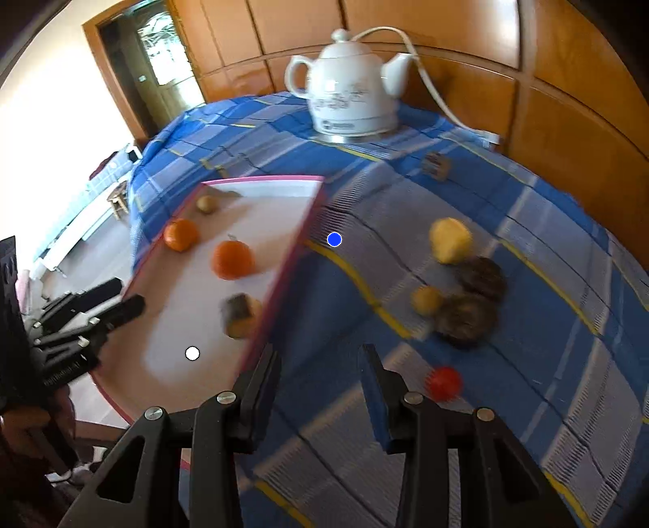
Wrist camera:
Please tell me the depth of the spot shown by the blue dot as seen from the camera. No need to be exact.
225 millimeters
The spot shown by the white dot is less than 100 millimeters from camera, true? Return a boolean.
false
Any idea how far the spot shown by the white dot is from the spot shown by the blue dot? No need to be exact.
167 millimeters
